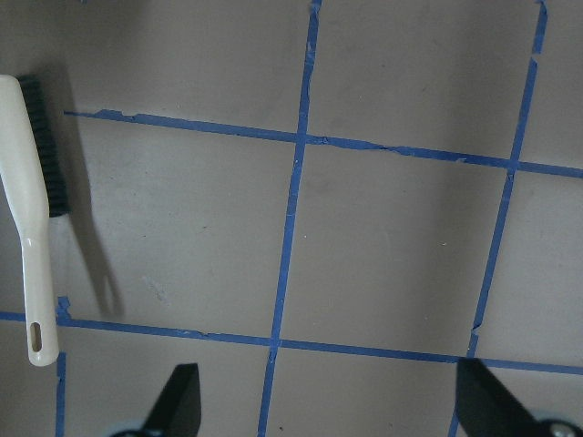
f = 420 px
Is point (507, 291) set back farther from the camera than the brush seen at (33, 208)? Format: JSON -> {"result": true}
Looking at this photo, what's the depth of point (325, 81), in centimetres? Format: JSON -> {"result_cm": 44.6}
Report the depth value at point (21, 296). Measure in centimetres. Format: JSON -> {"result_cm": 48.1}
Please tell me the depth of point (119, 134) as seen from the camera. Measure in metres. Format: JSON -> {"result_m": 0.451}
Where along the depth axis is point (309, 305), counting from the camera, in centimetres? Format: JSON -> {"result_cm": 49.4}
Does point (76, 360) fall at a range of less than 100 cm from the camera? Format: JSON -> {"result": true}
